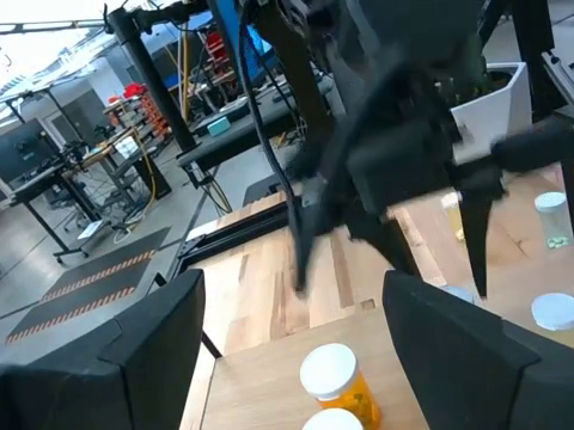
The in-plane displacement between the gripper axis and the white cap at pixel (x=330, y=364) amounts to 4.3 centimeters right and 14.9 centimeters down.
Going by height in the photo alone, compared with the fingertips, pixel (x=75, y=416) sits lower.
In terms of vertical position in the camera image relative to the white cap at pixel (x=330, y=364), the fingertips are further up.
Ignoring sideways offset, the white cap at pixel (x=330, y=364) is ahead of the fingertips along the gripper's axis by 14.1 centimeters.
